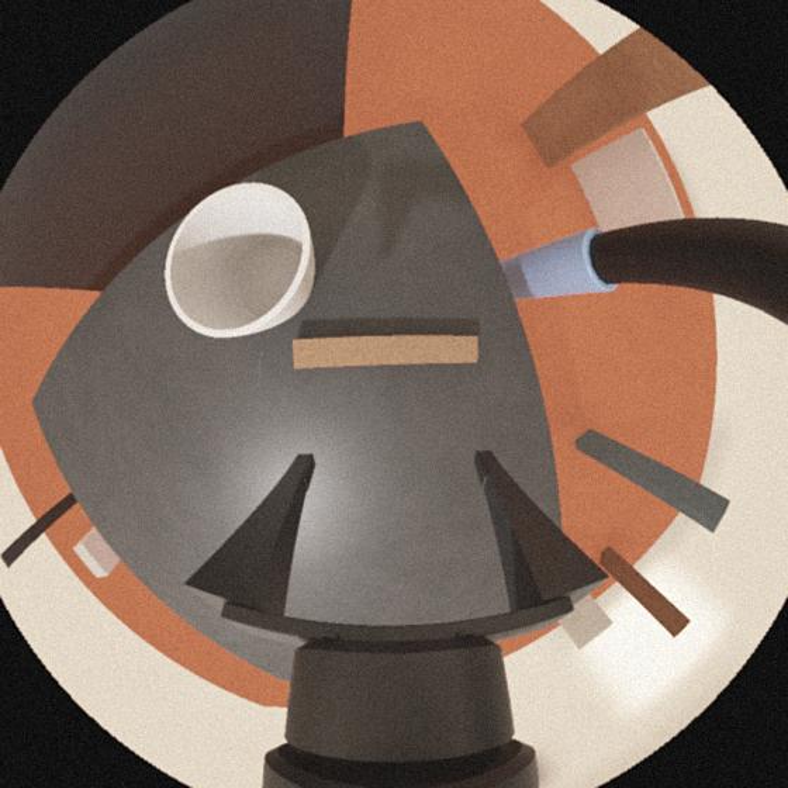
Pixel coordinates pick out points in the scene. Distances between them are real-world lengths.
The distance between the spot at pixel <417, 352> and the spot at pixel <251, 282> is 17.2 cm.
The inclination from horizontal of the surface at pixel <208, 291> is 84°.
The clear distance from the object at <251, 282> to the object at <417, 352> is 1.9 cm.
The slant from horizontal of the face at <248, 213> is 85°.
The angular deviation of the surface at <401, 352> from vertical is 90°.
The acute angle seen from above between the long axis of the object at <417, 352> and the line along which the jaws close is 0°.
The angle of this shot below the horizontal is 74°.
